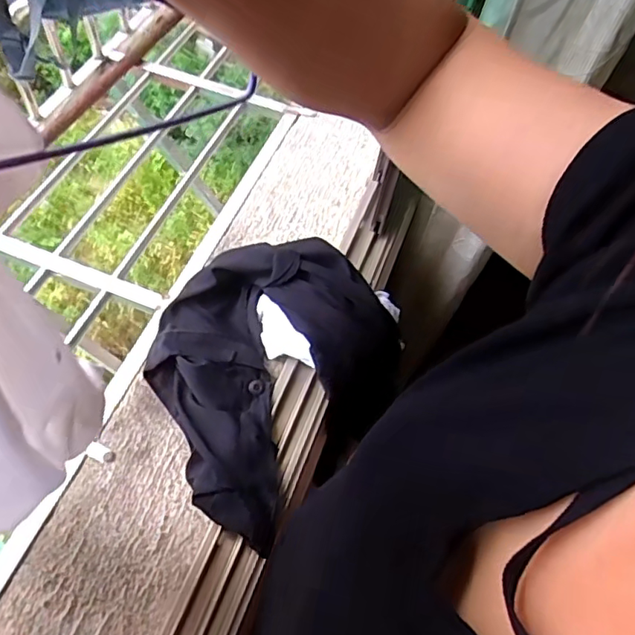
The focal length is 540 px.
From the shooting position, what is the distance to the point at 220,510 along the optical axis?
61.8 cm

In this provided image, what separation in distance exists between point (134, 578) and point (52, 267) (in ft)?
1.567

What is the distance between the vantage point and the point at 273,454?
2.166 ft

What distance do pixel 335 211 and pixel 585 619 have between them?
81.3cm

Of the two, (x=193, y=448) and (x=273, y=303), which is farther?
(x=273, y=303)

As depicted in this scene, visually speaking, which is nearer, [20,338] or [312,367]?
[20,338]

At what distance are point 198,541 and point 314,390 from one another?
23.1cm

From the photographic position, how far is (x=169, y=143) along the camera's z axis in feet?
3.786

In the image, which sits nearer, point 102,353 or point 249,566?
point 249,566

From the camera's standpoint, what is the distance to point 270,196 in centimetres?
94.1

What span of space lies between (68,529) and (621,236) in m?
0.670

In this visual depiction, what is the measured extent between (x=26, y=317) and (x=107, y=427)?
44.8cm

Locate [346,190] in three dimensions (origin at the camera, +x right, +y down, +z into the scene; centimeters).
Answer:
(5.0, -22.2, 95.4)

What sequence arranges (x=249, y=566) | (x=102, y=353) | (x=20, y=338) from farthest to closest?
1. (x=102, y=353)
2. (x=249, y=566)
3. (x=20, y=338)

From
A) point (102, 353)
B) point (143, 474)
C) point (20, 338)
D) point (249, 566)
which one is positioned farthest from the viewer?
point (102, 353)

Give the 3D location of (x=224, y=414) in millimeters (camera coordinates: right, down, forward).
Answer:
(-116, 122, 683)

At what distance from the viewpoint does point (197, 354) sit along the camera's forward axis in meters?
0.740

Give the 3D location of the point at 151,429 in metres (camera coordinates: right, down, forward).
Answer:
(-0.220, 0.148, 0.720)

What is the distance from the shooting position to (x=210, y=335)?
76.5cm

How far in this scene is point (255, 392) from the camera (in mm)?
727

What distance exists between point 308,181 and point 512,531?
82.7 centimetres

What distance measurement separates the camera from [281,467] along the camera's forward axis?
67.7cm

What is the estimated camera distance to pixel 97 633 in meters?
0.598
